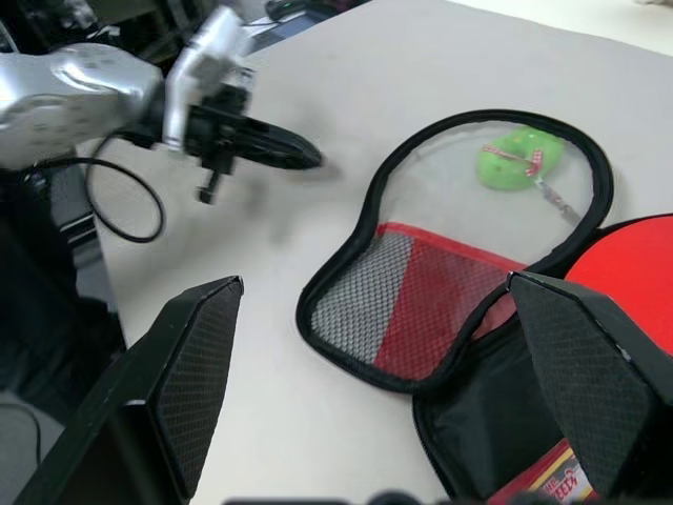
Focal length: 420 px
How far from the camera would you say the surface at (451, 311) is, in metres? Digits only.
0.270
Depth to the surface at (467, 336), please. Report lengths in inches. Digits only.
9.8
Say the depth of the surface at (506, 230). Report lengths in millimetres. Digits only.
303
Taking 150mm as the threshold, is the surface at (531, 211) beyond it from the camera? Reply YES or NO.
YES.
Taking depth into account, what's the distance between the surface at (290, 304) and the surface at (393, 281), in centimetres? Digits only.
7.5
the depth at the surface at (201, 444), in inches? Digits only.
3.0
